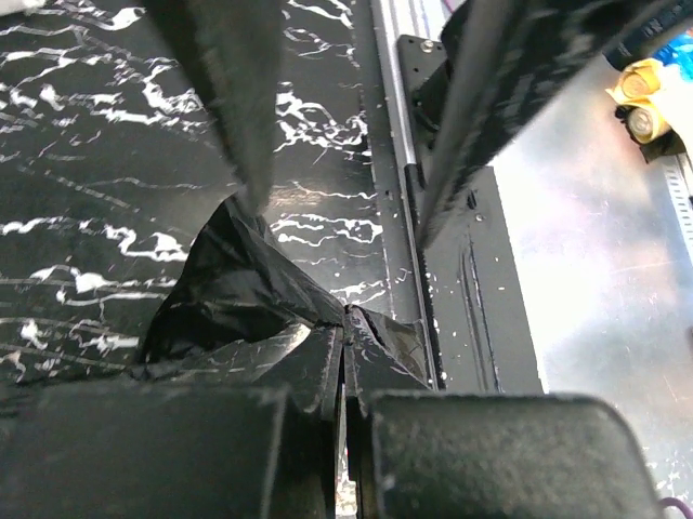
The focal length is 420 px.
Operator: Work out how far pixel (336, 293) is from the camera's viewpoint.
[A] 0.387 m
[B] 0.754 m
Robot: [A]
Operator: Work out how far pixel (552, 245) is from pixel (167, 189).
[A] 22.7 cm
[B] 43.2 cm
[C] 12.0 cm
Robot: [B]
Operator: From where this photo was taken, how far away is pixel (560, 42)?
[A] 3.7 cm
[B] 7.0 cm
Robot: [B]
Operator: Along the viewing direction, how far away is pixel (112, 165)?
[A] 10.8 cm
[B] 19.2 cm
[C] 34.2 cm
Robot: [C]
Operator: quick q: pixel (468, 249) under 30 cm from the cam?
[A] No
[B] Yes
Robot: [A]
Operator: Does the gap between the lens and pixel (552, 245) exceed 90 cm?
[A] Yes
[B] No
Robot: [B]
